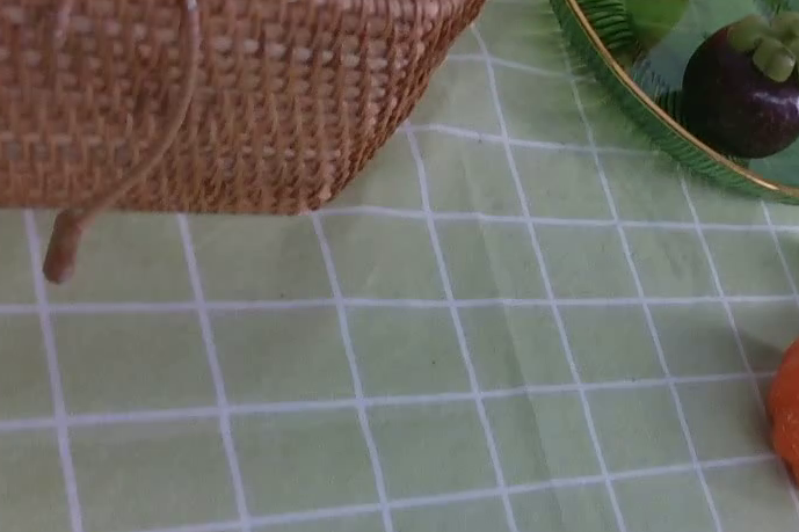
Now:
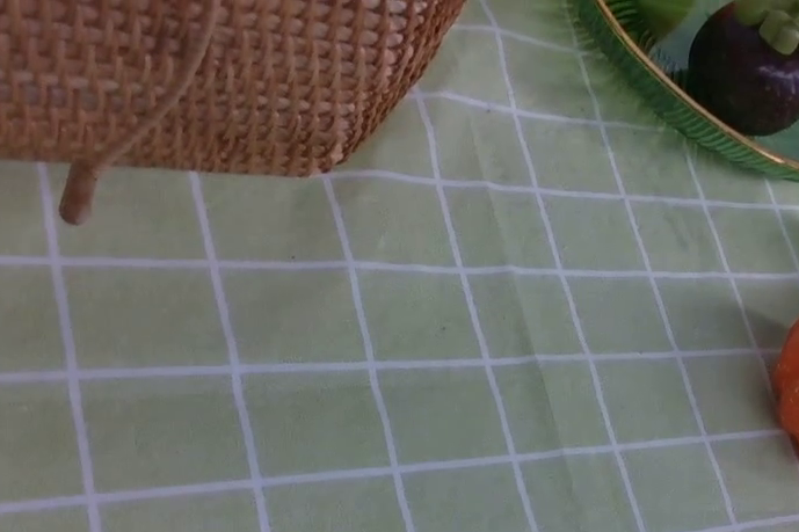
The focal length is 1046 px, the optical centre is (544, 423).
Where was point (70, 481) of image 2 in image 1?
[58, 527]
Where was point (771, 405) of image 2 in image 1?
[765, 429]
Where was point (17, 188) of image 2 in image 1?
[5, 236]
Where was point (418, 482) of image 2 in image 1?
[406, 517]
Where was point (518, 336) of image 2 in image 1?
[509, 368]
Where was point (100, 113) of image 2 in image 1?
[84, 165]
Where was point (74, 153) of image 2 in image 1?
[60, 201]
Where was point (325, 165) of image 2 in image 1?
[313, 203]
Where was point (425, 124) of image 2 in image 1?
[415, 157]
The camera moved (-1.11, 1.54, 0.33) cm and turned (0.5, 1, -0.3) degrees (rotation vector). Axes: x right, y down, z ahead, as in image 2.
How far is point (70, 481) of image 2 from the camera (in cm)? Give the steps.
In image 1: (58, 527)
Lens distortion: small
Without the rotation = (58, 527) rotated by (-0.5, -1, 0.3) degrees = (35, 535)
Shift in y = 535 − 481 = 54 px
Pixels from centre = 535 − 423 = 112 px
Depth = (focal length × move down − pixels from centre × move ahead) / shift = (1046 × 1.54 − 112 × 0.33) / 54 = (1610.84 − 36.96) / 54 = 1573.88 / 54 = 29.1 cm
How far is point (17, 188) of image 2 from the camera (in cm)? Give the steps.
In image 1: (5, 236)
Lens distortion: small
Without the rotation = (5, 236) rotated by (-0.5, -1, 0.3) degrees = (-16, 241)
Shift in y = 241 − 188 = 53 px
Pixels from centre = 241 − 423 = -182 px
Depth = (focal length × move down − pixels from centre × move ahead) / shift = (1046 × 1.54 − (-182) × 0.33) / 53 = (1610.84 − (-60.06)) / 53 = 1670.9 / 53 = 31.5 cm
